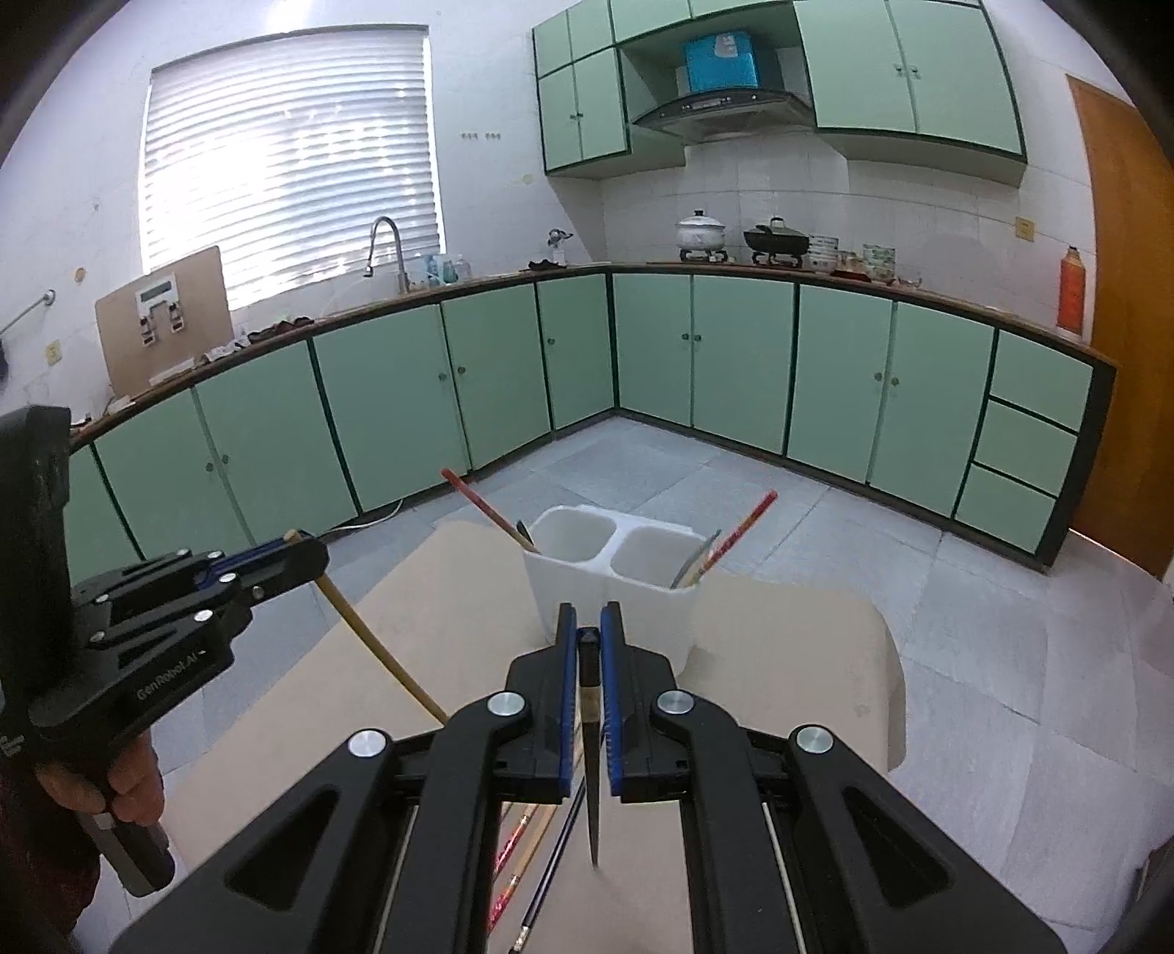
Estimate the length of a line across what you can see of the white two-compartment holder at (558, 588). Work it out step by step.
True size ≈ 14.0 cm
Edge pixels: (524, 562), (696, 602)
Size in pixels = √((696 - 524)² + (602 - 562)²) = 177 px
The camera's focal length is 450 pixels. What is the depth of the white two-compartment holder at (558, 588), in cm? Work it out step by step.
Depth = focal length · true size / size in pixels = 450 · 14.0 / 177 = 35.6 cm
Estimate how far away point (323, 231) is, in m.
1.46
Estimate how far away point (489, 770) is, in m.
0.06
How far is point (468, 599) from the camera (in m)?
0.49
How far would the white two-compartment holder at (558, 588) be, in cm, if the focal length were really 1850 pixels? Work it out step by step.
Depth = focal length · true size / size in pixels = 1850 · 14.0 / 177 = 146.3 cm
